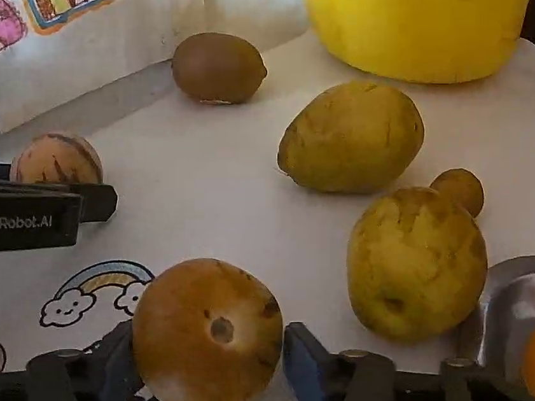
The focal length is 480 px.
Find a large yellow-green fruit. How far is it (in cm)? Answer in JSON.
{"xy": [351, 137], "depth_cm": 20.3}
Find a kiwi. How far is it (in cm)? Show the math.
Position in the image: (217, 67)
Edges: (172, 68), (266, 68)
Span in pixels = 266 - 172 = 94 px
Actual span: about 6.4 cm
Distance from the camera = focal length * actual span / span in pixels = 480 * 6.4 / 94 = 32.7 cm
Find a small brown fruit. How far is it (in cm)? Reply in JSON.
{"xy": [462, 188], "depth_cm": 19.3}
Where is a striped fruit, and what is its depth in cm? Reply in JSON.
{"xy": [55, 161], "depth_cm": 22.7}
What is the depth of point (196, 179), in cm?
26.2
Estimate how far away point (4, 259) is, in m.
0.231
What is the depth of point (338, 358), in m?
0.098
